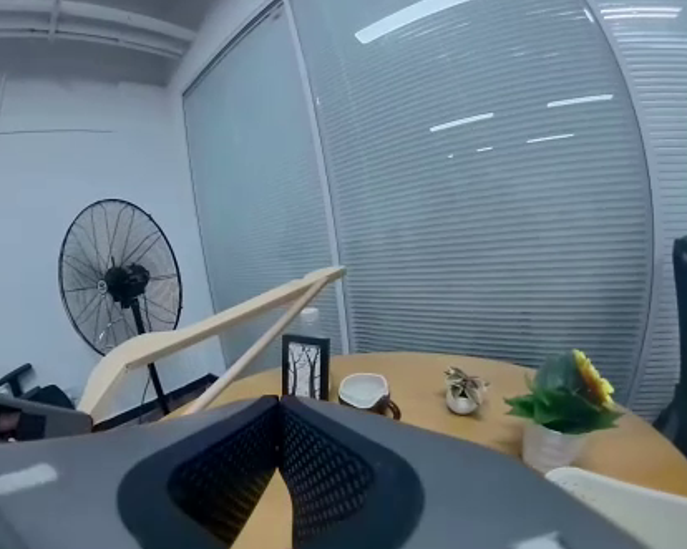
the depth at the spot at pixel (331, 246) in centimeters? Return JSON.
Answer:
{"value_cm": 102.0}
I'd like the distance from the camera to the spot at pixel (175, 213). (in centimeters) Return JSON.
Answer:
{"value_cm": 154.2}
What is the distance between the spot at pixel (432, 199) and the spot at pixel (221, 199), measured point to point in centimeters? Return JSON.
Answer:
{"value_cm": 115.3}
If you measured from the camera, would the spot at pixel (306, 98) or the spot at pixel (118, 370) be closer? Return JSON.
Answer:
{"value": "spot at pixel (118, 370)"}
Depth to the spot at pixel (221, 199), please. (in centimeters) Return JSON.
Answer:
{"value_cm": 134.0}
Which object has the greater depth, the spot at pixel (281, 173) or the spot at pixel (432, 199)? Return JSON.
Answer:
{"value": "spot at pixel (281, 173)"}
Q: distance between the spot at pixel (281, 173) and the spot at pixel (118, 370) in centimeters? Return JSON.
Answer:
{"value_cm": 107.2}
